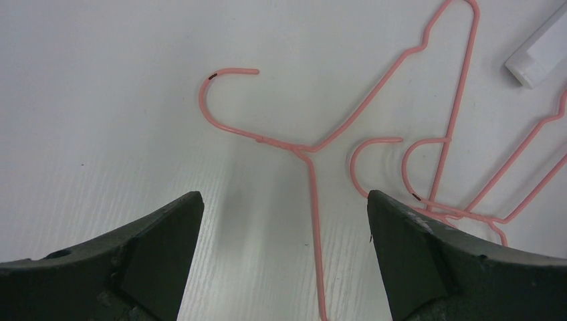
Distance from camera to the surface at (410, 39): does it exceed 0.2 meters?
Yes

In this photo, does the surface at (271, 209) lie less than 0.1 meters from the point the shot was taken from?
No

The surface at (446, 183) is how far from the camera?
0.253 meters

